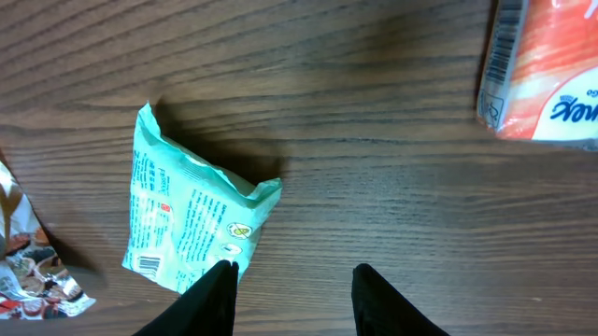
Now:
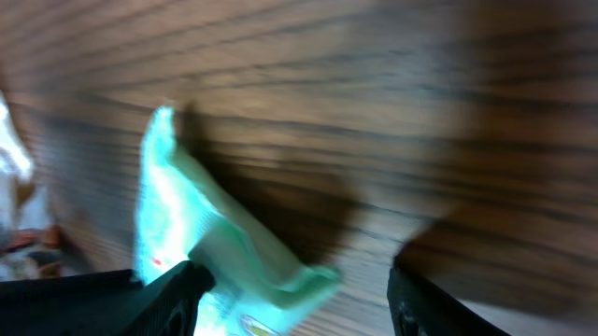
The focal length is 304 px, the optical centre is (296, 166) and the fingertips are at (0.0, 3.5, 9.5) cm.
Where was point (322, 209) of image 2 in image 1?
[263, 150]
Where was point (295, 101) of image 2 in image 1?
[233, 84]
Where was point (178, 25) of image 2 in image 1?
[142, 45]
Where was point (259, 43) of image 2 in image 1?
[203, 50]
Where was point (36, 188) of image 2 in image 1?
[22, 196]
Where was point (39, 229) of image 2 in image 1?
[28, 232]
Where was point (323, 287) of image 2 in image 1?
[272, 192]
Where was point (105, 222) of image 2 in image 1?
[94, 210]
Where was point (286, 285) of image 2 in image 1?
[249, 196]
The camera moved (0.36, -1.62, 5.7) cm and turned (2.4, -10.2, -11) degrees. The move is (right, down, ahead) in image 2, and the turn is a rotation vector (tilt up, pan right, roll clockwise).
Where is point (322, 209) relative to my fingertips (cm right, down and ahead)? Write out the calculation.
In image 1: (263, 150)
Lens distortion: small
Corrected for the turn = (263, 150) rotated by (-2.4, 10.2, 11) degrees = (319, 162)
Shift in y = 162 - 209 = -47 px
Pixels from centre = 162 - 166 = -4 px
Depth = (focal length × move down - pixels from centre × move ahead) / shift = (304 × (-1.62) - (-4) × 5.7) / (-47) = (-492.48 - (-22.8)) / (-47) = -469.68 / (-47) = 10.0 cm
Right of the camera = (x - centre x) × depth / focal length = (322 - 296) × 10.0 / 304 = 0.9 cm
Down from the camera = (y - centre y) × depth / focal length = (209 - 166) × 10.0 / 304 = 1.4 cm
Offset = (right, down, depth) - fingertips = (0.9, 1.4, 10.0) - (0.0, 3.5, 9.5) = (0.9, -2.1, 0.5) cm
Is that point where the fingertips would close? maybe
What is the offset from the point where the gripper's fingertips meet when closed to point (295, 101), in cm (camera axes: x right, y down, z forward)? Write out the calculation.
In image 1: (233, 84)
Lens distortion: small
Corrected for the turn = (233, 84) rotated by (-2.4, 10.2, 11) degrees = (303, 94)
Shift in x = 303 - 295 = 8 px, too small to triangulate
Depth by eye ≈ 8.9 cm
Right of the camera = (x - centre x) × depth / focal length = (295 - 296) × 8.9 / 304 = 0.0 cm
Down from the camera = (y - centre y) × depth / focal length = (101 - 166) × 8.9 / 304 = -1.9 cm
Offset = (right, down, depth) - fingertips = (0.0, -1.9, 8.9) - (0.0, 3.5, 9.5) = (0.0, -5.4, -0.6) cm
Is that point where the fingertips would close? no
